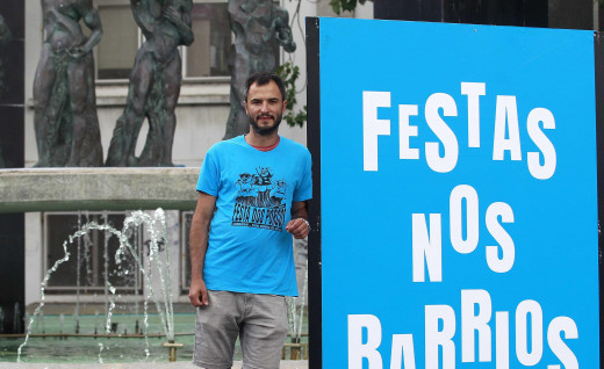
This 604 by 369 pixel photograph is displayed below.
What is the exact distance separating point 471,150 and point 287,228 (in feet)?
2.52

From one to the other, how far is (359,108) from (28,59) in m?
21.6

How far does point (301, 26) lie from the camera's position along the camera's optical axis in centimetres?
2498

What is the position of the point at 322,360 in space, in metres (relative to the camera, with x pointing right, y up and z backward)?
(0.07, -0.64, -5.33)

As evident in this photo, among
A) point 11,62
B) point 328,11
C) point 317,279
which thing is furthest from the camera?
point 328,11

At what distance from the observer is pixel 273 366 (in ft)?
18.9

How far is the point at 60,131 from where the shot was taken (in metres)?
15.0

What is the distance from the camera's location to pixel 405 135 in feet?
18.2

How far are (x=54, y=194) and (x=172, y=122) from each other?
3.45 meters

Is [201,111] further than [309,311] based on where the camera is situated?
Yes

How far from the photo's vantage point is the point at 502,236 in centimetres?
569

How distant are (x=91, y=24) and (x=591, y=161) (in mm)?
9622

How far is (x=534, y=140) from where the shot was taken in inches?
228

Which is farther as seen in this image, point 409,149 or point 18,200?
point 18,200

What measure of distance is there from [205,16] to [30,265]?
5.61 meters

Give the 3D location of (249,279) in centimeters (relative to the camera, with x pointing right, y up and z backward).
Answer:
(-21, -37, -573)

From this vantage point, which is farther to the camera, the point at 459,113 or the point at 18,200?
the point at 18,200

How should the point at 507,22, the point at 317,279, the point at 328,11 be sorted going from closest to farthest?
the point at 317,279, the point at 507,22, the point at 328,11

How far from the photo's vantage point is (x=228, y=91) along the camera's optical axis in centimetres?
2614

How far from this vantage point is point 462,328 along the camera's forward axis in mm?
5555

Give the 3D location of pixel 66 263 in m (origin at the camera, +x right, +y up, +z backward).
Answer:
(-4.23, -1.43, -26.10)

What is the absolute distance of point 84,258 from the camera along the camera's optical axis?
85.7 ft

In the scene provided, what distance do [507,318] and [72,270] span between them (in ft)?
68.9
